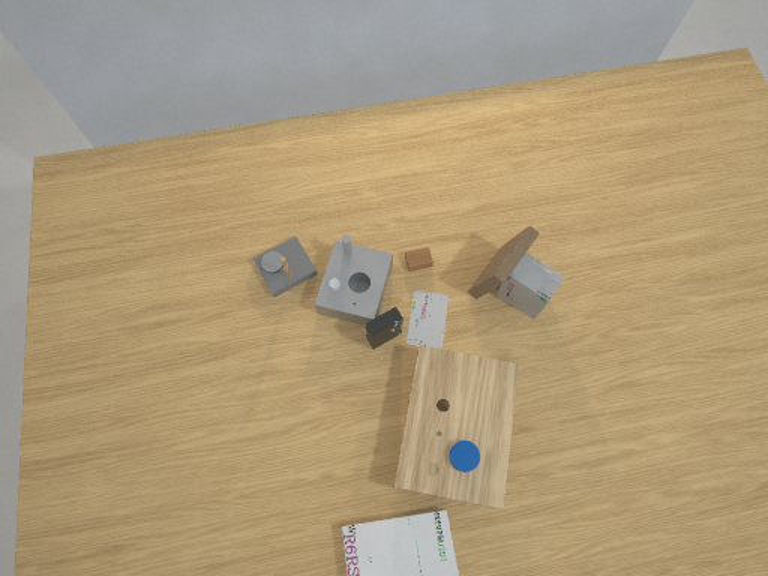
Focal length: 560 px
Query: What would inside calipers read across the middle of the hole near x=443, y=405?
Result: 0.7 in
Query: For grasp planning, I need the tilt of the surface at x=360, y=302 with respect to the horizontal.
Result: 0°
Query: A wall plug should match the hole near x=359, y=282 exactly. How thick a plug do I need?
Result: 1.3 in
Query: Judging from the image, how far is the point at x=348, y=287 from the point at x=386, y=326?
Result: 3.8 in
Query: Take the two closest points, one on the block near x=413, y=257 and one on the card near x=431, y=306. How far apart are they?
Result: 1.3 in
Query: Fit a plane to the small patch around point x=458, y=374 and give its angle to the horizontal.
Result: 0°
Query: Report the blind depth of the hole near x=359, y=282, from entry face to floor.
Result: 1.4 in
